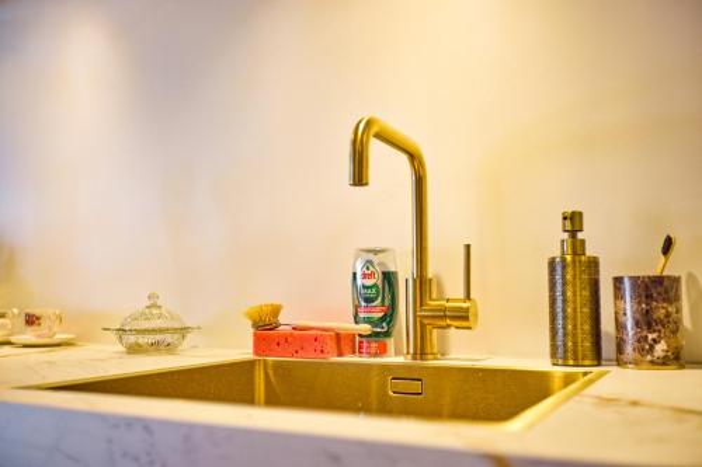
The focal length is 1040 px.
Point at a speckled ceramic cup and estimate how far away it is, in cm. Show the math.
Position in the image: (649, 321)
Edges: (643, 276), (653, 368)
Apparent span = √((653 - 643)² + (368 - 276)²) = 93 px
Actual span ≈ 10.3 cm
Distance = focal length × actual span / apparent span = 1040 × 10.3 / 93 = 115.2 cm
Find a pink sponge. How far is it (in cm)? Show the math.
Position in the image: (303, 344)
Edges: (254, 342), (354, 344)
Apparent span = √((354 - 254)² + (344 - 342)²) = 100 px
Actual span ≈ 12.9 cm
Distance = focal length × actual span / apparent span = 1040 × 12.9 / 100 = 134.2 cm
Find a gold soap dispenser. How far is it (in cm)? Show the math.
Position in the image: (574, 299)
Edges: (572, 211), (576, 365)
Apparent span = √((576 - 572)² + (365 - 211)²) = 154 px
Actual span ≈ 17.9 cm
Distance = focal length × actual span / apparent span = 1040 × 17.9 / 154 = 120.9 cm
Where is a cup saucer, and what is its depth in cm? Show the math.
Position in the image: (42, 341)
Edges: (10, 341), (75, 338)
Apparent span = √((75 - 10)² + (341 - 338)²) = 65 px
Actual span ≈ 10.1 cm
Distance = focal length × actual span / apparent span = 1040 × 10.1 / 65 = 161.6 cm
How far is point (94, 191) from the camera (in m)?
1.768
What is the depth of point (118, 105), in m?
1.749
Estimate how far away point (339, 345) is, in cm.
133.5
